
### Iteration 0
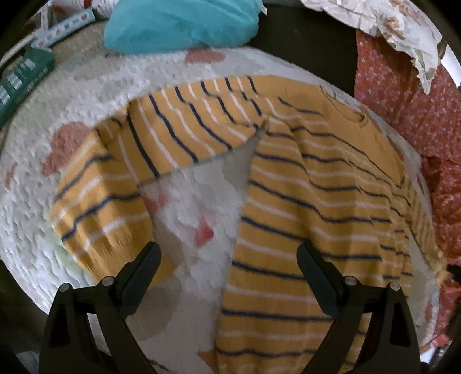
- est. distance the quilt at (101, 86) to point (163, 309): 323 millimetres.
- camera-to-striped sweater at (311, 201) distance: 174 millimetres.
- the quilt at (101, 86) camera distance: 198 millimetres.

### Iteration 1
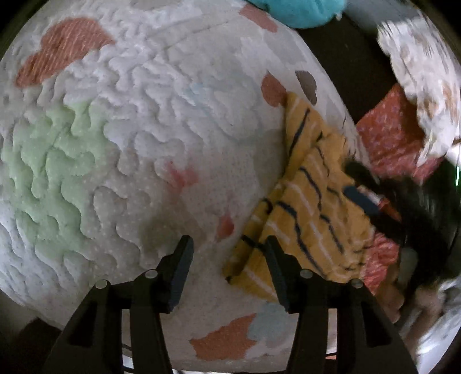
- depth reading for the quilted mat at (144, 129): 106 millimetres.
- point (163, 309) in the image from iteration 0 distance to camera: 114 millimetres.
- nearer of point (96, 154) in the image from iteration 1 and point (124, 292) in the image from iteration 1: Point (124, 292) in the image from iteration 1.
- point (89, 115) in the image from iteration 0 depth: 172 millimetres.
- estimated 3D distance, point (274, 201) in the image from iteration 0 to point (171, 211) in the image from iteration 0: 95 millimetres.
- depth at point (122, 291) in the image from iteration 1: 64 millimetres.
